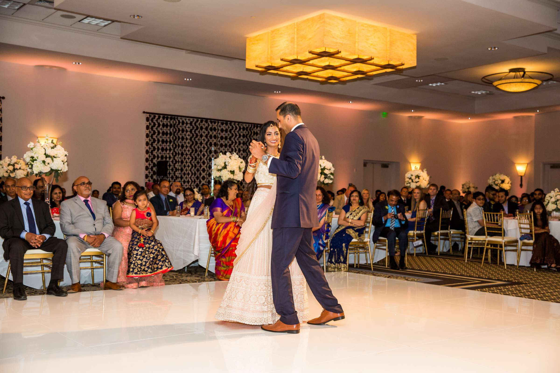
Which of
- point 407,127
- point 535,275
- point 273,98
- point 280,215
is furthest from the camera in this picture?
point 407,127

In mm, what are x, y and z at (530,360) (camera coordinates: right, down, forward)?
(1705, 1186, 3736)

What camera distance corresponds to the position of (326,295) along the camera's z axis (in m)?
4.45

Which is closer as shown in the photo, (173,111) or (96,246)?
(96,246)

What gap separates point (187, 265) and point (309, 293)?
2.50 meters

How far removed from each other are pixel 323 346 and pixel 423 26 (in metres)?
6.82

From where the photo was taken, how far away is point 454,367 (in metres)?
3.55

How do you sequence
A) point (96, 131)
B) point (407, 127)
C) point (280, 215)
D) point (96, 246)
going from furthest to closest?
1. point (407, 127)
2. point (96, 131)
3. point (96, 246)
4. point (280, 215)

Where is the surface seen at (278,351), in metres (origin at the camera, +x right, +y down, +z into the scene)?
(-0.01, 1.14, 3.78)

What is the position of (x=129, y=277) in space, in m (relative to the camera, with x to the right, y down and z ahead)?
(-1.81, 1.10, 6.59)

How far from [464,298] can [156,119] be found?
8821 millimetres

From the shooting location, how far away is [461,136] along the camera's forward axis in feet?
65.0

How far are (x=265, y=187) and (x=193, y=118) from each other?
29.7 ft

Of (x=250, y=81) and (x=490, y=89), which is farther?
(x=490, y=89)

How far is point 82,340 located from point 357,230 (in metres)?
5.21

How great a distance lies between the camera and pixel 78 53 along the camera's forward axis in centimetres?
1036

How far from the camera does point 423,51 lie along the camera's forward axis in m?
10.8

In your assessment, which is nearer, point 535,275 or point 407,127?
point 535,275

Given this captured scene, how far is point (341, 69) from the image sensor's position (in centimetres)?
991

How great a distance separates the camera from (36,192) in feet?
29.3

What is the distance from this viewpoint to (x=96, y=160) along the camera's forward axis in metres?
12.1

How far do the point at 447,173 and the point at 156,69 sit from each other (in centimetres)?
1166

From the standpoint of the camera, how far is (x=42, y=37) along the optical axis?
32.7ft
